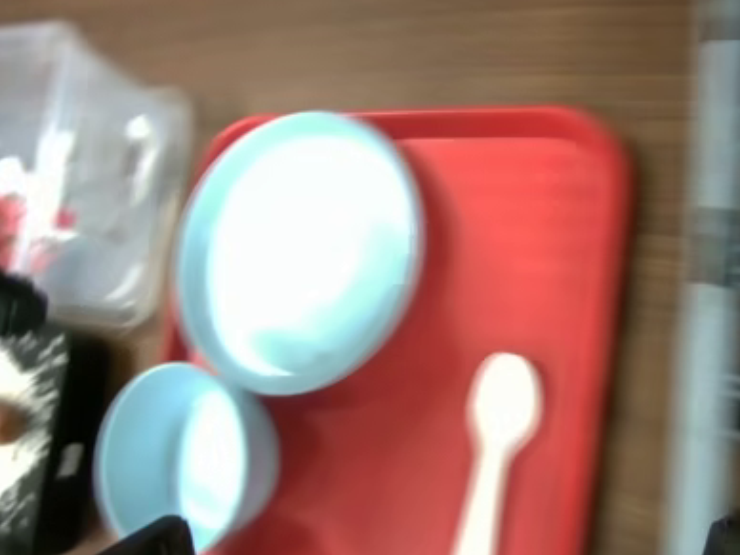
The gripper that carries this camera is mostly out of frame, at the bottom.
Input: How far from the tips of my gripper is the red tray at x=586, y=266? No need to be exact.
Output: 26 centimeters
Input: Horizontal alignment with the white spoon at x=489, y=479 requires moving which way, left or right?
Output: Right
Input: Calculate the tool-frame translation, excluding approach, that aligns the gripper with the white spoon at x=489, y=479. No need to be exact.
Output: 2 centimeters right, 14 centimeters down
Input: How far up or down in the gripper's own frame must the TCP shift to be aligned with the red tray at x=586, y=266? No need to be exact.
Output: 4 centimeters down
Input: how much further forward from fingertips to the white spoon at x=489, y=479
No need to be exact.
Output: 19 centimeters
